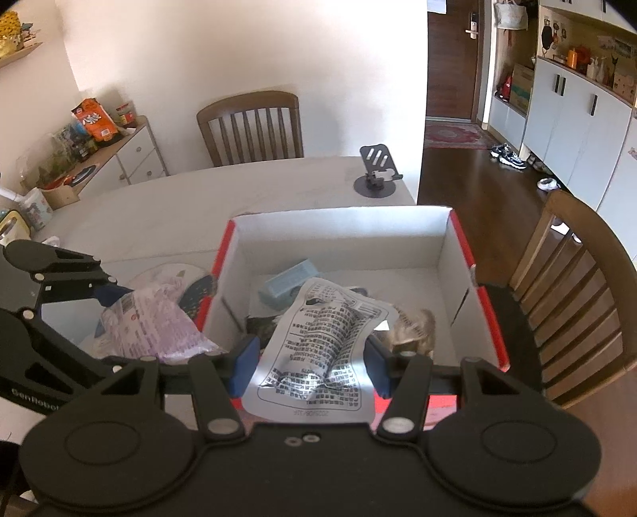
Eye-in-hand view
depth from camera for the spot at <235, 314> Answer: 33.7 cm
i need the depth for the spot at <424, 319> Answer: 25.9 cm
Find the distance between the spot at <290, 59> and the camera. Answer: 84.2 cm
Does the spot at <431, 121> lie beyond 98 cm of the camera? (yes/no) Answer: yes
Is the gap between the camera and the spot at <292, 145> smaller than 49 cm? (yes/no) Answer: no
